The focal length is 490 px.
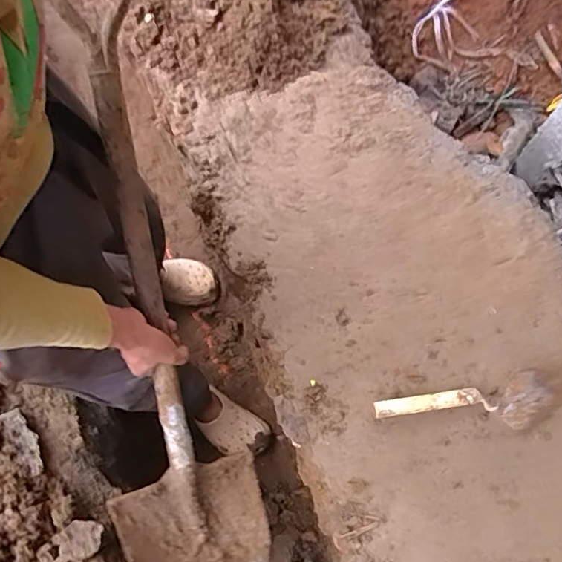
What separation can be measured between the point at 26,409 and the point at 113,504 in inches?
8.19

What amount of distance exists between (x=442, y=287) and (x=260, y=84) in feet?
1.678

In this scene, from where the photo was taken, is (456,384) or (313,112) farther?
(313,112)

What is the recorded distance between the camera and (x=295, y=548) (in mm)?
1013

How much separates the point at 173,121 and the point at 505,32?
1110 mm

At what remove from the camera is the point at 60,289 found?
55.2 cm

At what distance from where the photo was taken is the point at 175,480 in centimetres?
75.3

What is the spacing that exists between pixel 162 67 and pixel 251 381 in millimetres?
687

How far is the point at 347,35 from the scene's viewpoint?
1.144 meters

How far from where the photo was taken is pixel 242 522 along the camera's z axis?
2.609 feet

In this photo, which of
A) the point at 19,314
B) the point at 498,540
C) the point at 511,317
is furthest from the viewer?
the point at 511,317

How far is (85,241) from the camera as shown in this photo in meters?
0.679

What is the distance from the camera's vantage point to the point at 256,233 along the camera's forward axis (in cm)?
89.2

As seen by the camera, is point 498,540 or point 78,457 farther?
point 78,457

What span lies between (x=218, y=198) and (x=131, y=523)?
57.0cm

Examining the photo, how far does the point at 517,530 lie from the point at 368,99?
0.754 m

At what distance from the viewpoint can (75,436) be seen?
795mm

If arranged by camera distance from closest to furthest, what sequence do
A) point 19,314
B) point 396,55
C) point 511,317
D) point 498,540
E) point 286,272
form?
point 19,314
point 498,540
point 511,317
point 286,272
point 396,55

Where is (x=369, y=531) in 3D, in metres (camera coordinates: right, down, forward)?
(0.139, 0.394, 0.711)

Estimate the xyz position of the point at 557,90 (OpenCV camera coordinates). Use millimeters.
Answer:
(877, -581, 1637)

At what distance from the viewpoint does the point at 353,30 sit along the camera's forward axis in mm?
1168

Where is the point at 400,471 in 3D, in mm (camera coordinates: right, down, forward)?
(185, 295, 712)

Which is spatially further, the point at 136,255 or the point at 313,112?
the point at 313,112
